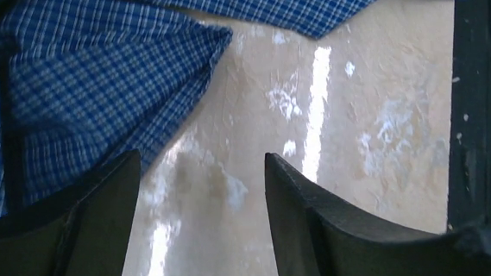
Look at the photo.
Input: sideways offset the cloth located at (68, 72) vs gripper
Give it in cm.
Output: 7.5 cm left, roughly.
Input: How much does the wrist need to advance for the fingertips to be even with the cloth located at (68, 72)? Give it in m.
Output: That'd be 0.056 m.
